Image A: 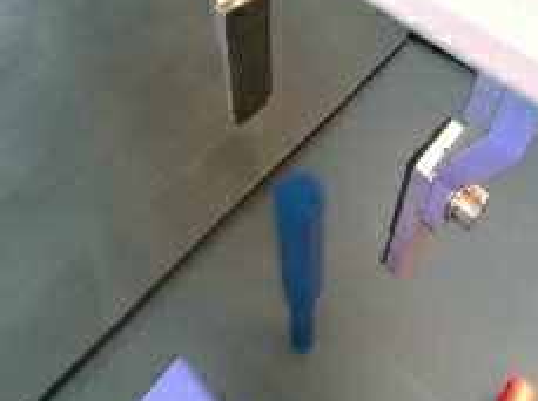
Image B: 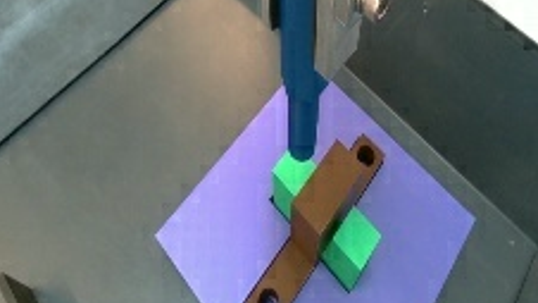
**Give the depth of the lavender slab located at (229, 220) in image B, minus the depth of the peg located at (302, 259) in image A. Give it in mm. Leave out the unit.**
202

